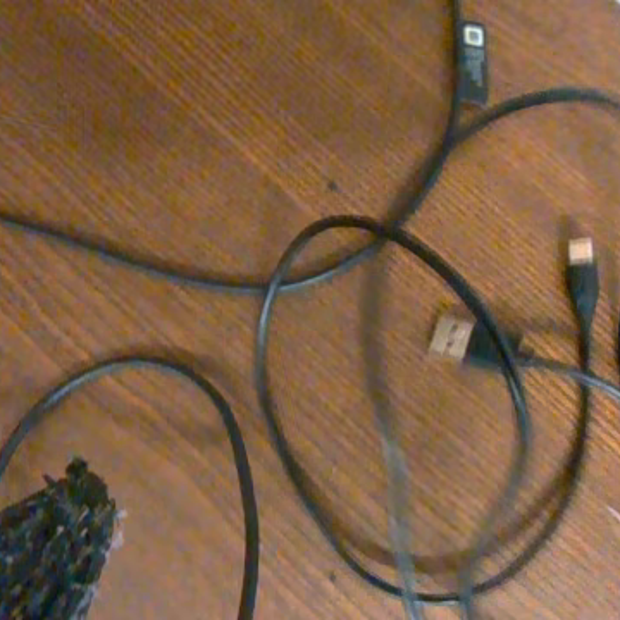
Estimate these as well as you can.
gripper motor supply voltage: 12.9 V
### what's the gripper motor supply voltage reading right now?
the gripper motor supply is reading 12.9 V.

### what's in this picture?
some dark cables with connectors lie looped across a brown wood-grain surface, with a dark, rough-textured thing poking in at the bottom left.

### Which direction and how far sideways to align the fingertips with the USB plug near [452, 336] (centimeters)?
Something like 2.4 centimetres to the right.

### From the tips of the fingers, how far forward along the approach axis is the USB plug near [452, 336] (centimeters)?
Roughly 10.9 centimetres ahead of the tips.

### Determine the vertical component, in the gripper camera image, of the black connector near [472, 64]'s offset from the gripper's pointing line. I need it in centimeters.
Jog 6.3 centimetres up.

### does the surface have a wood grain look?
yes, it does

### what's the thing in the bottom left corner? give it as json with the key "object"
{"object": "dark, rough-textured thing with light flecks"}

